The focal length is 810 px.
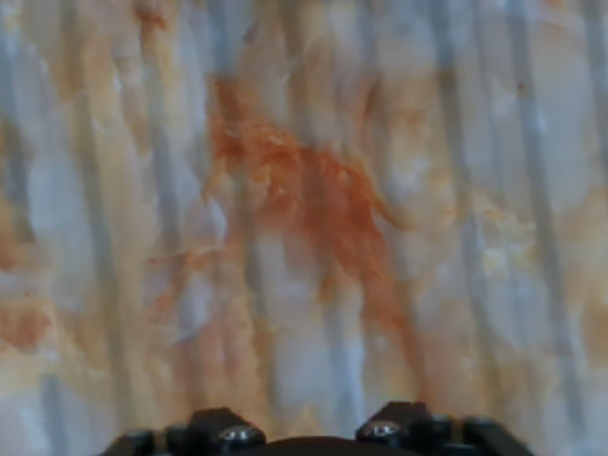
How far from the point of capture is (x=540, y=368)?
17.15 inches

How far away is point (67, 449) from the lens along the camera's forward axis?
453 millimetres

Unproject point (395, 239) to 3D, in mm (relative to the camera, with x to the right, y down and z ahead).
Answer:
(49, 6, 438)

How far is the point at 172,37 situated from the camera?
1.444 ft

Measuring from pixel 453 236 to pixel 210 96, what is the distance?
15.0 cm

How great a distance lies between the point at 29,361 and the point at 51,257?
0.189 ft

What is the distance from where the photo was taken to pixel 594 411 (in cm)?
43.5

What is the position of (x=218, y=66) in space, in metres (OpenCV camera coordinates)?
(-0.046, -0.087, 0.439)

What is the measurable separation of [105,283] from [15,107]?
10.7cm

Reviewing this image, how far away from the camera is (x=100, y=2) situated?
0.44 meters

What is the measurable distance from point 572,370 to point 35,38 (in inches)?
13.34

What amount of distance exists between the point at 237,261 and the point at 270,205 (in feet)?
0.12

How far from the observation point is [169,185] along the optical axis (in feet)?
1.45

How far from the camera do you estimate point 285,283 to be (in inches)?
17.39

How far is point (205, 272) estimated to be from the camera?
17.48 inches

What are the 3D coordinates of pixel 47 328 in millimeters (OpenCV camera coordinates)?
(-140, 55, 450)

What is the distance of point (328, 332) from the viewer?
441 millimetres

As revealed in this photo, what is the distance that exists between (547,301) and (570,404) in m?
0.06
